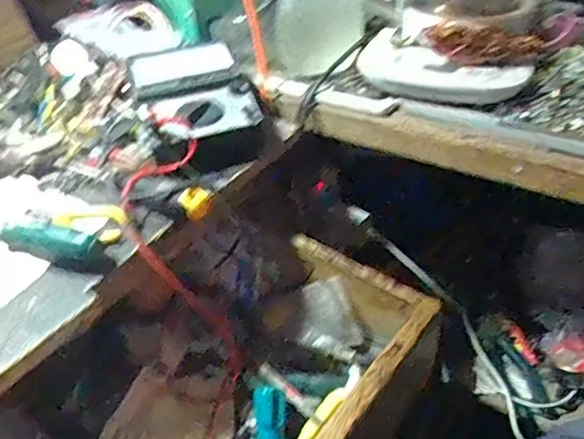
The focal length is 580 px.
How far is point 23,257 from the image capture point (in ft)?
1.559

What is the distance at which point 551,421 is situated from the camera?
727mm

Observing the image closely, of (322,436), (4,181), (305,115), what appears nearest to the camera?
(322,436)

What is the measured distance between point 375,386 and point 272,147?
258 millimetres

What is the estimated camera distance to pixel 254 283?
617 millimetres

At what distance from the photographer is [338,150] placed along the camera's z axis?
2.064 ft

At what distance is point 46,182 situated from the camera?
55.1cm

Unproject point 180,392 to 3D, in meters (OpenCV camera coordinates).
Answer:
(-0.105, 0.164, 0.551)

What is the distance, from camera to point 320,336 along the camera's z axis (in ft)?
1.941

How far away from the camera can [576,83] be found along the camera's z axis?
54.2cm

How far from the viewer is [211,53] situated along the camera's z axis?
0.620m

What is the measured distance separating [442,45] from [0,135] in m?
0.462

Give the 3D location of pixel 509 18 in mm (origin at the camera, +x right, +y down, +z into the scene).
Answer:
(210, -194, 558)

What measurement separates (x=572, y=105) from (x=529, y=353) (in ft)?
1.270

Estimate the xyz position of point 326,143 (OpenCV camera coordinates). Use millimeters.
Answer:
(37, -82, 628)

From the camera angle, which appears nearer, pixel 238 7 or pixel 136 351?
pixel 136 351

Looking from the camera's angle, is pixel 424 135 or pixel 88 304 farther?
pixel 424 135

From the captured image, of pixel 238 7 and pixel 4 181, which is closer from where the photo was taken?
pixel 4 181

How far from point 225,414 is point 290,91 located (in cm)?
34.1

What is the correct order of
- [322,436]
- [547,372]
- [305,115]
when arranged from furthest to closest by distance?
[547,372]
[305,115]
[322,436]

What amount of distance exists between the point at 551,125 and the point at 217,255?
34.8 cm

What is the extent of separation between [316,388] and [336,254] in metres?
0.128

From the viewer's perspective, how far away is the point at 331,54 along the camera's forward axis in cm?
66.4
